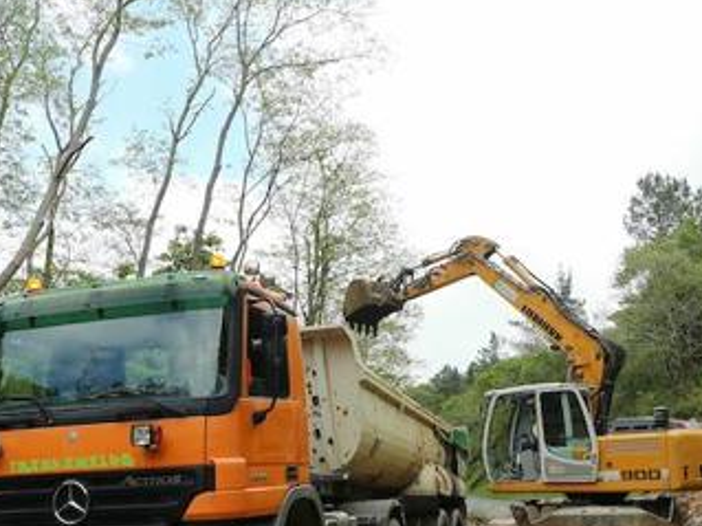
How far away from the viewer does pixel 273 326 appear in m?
6.38

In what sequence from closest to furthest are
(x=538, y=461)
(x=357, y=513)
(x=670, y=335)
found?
(x=357, y=513) < (x=538, y=461) < (x=670, y=335)

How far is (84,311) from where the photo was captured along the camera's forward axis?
6.16m

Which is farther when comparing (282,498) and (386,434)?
(386,434)

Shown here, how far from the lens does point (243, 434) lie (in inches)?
228

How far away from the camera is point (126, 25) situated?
75.0ft

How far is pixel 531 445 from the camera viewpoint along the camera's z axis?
42.9 ft

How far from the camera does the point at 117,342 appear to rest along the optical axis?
235 inches

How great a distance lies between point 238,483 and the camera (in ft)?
18.3

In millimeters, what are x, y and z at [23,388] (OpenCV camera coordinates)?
(-2224, 850, 5966)

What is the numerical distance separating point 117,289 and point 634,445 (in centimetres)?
865

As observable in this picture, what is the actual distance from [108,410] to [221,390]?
0.72m

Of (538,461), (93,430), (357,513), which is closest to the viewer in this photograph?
(93,430)

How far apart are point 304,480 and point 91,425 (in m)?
1.95

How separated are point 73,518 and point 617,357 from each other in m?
10.2

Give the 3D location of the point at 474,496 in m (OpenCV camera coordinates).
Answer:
(5.51, 10.45, 39.75)

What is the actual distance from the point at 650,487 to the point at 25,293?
9069mm

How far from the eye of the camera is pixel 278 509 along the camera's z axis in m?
6.04

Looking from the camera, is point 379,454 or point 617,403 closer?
point 379,454

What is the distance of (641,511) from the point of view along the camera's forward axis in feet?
38.7

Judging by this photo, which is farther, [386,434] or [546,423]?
[546,423]

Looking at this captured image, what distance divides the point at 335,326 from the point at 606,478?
5.44m

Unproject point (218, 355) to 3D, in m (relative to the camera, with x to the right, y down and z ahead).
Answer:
(-0.87, 0.61, 5.86)
